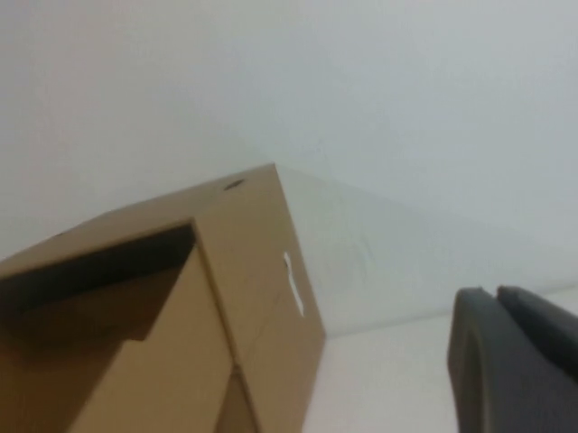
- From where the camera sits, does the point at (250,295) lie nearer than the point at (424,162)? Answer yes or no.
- yes
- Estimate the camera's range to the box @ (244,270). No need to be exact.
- 22 inches
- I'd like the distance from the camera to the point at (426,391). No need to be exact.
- 25 inches
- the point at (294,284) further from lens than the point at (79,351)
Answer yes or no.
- yes
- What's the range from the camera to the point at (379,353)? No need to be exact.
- 30 inches
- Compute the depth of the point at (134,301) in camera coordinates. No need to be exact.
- 25 inches
